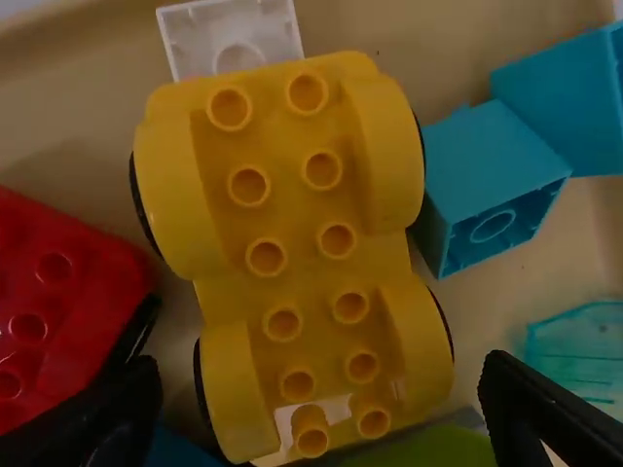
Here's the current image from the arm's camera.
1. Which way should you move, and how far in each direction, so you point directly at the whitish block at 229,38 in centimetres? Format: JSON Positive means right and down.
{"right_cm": -2.3, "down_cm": -7.6}
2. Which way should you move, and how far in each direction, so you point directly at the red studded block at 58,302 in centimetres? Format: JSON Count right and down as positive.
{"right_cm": -6.3, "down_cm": -1.9}
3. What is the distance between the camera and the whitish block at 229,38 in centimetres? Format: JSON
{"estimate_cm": 9.2}
